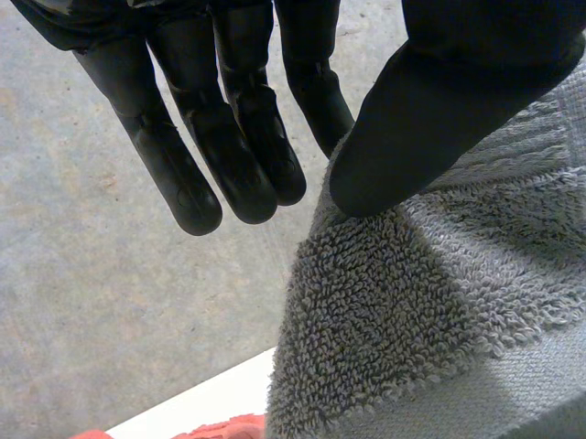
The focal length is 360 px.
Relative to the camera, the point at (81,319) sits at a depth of 62.1 centimetres.
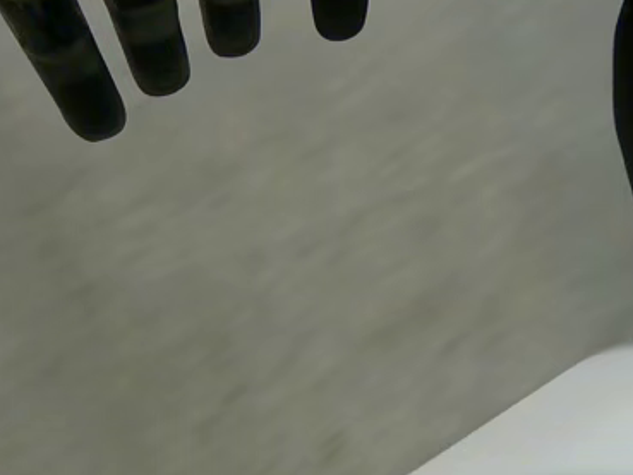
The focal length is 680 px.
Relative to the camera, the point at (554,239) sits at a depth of 95.2 centimetres.
